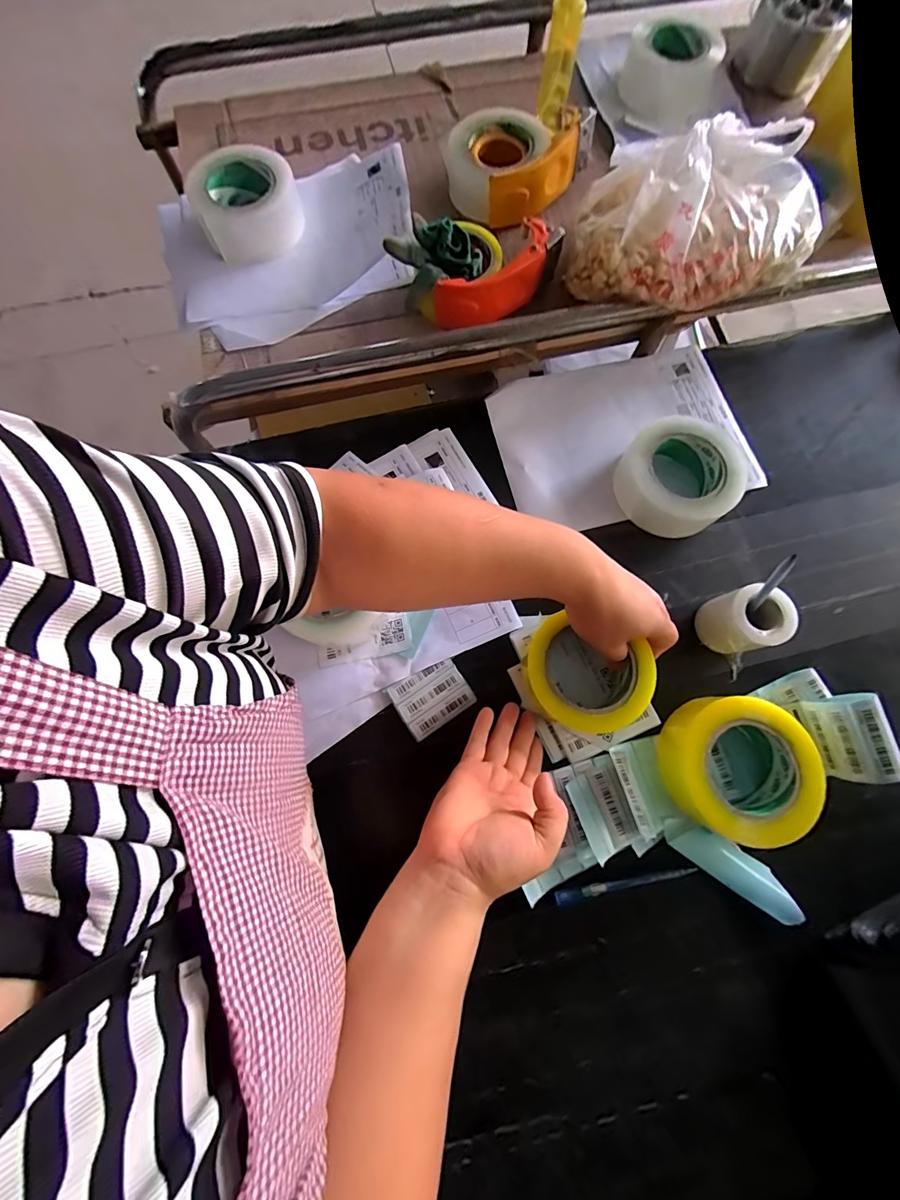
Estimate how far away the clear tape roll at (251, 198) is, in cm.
50.9
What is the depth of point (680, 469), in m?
0.439
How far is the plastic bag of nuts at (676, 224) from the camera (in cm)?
45.1
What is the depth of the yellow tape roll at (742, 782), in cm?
38.3
